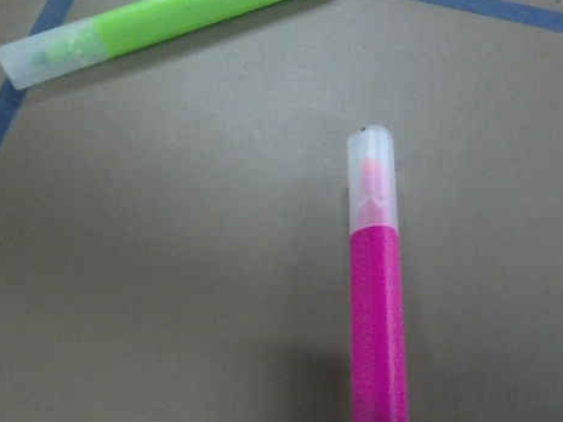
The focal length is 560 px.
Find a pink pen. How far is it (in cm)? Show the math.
Pixel: (380, 416)
Edges: (352, 343), (403, 340)
Apparent size = √((403 - 352)² + (343 - 340)²) = 51 px
Real size ≈ 1.4 cm
Distance from the camera = focal length · real size / apparent size = 560 · 1.4 / 51 = 15.4 cm
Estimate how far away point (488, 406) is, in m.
0.178
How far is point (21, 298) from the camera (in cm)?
18.5
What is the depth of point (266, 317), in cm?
18.5
